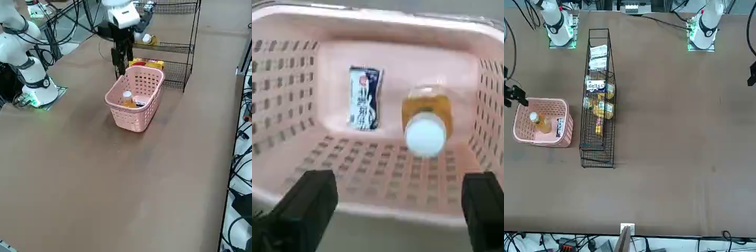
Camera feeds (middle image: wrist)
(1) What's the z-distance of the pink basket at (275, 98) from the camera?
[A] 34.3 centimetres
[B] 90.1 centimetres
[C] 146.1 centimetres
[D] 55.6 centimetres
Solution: A
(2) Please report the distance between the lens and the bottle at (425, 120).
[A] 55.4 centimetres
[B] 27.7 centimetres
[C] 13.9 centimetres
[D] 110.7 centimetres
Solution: B
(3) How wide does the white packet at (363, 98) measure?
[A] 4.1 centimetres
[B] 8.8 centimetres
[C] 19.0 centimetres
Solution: A
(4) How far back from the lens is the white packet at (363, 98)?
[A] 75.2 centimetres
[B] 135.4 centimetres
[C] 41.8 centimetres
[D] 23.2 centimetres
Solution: C
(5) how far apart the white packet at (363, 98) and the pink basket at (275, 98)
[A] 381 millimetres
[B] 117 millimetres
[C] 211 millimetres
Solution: B
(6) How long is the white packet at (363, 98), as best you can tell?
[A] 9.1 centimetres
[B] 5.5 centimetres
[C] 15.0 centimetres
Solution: A
